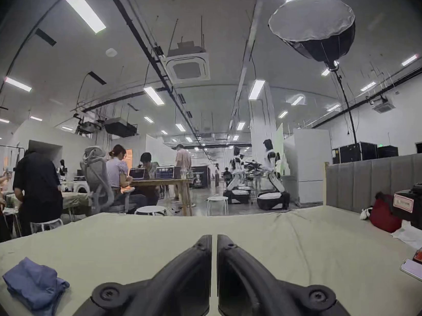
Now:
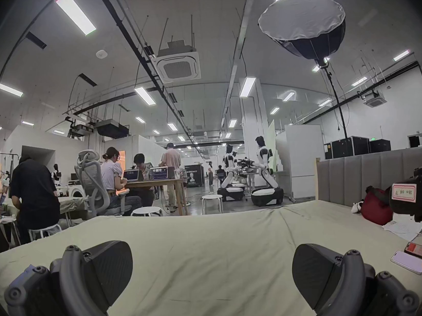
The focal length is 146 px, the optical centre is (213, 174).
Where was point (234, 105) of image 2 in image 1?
[243, 107]
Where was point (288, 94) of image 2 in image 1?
[297, 98]
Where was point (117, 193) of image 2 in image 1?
[122, 190]
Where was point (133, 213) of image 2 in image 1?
[136, 212]
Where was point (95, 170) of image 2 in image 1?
[100, 167]
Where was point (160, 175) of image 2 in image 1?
[166, 174]
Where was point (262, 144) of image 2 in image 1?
[270, 147]
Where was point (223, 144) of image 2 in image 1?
[231, 146]
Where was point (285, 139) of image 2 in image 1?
[293, 143]
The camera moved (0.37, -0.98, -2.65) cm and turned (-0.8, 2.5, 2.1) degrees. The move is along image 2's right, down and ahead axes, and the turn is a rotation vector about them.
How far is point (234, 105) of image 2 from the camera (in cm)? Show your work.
Same point in image 1: (243, 107)
Lens distortion: too large to triangulate
Depth ≈ 667.2 cm
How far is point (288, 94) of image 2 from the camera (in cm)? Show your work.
Same point in image 1: (297, 98)
Lens distortion: too large to triangulate
Depth ≈ 614.8 cm
